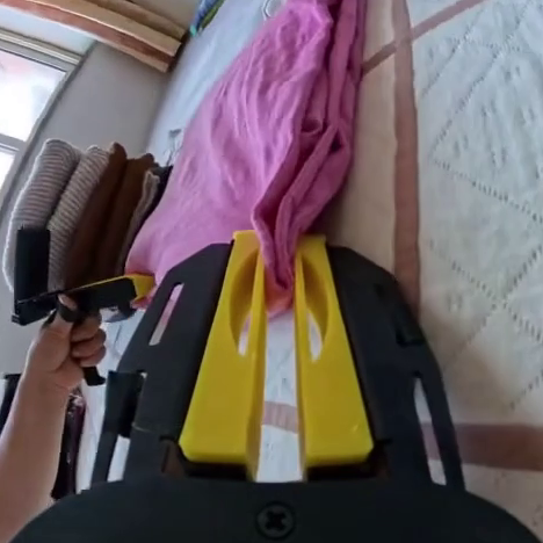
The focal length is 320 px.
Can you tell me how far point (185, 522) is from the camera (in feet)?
0.142

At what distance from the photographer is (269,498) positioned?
4.7 centimetres

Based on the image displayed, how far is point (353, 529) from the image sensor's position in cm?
4.2

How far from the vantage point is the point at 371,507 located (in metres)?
0.045

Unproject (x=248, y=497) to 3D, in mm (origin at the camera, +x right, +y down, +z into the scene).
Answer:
(-4, 38, 47)

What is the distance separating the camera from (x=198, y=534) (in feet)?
0.137

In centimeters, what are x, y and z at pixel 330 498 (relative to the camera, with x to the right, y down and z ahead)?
(1.0, 3.8, 4.7)

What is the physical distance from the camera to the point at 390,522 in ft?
0.138

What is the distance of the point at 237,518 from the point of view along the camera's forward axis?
0.145 ft

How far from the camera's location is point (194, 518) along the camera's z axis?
44 millimetres

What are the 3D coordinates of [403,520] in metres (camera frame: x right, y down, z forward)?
(0.022, 0.042, 0.042)

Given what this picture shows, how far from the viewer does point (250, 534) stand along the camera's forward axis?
42mm
